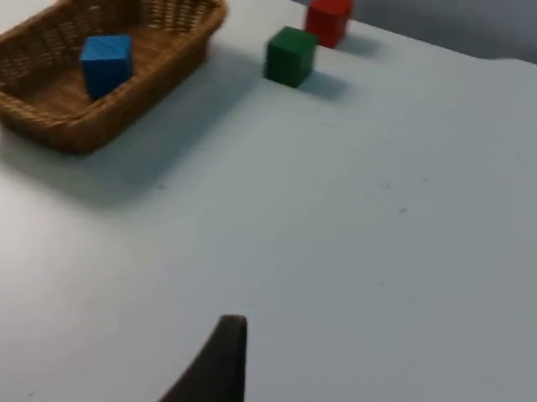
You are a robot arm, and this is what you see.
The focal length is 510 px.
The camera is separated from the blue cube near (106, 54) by 58 cm.
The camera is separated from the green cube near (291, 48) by 63 cm.
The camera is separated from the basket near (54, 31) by 64 cm.
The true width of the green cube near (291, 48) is 6 cm.
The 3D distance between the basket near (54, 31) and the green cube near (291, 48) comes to 30 cm.
